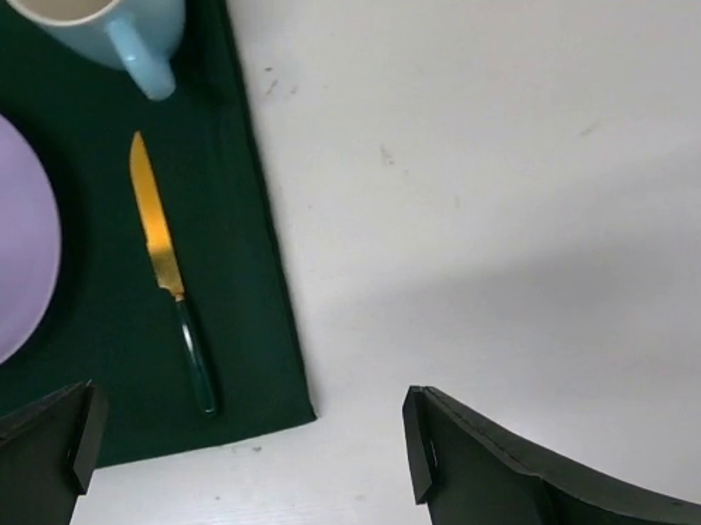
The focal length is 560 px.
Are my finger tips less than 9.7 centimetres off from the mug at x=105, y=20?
no

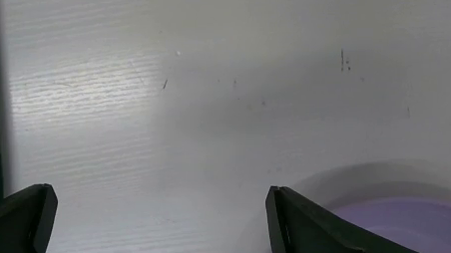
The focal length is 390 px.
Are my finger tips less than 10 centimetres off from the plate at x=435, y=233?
no

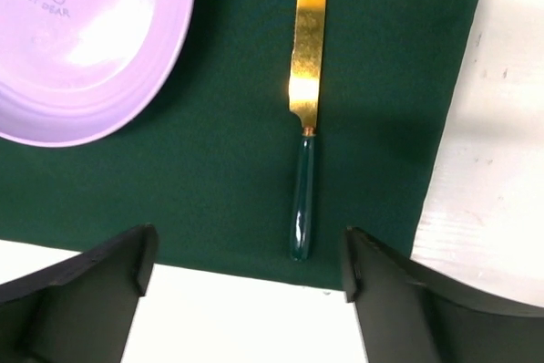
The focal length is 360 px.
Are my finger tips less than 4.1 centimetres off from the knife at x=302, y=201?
no

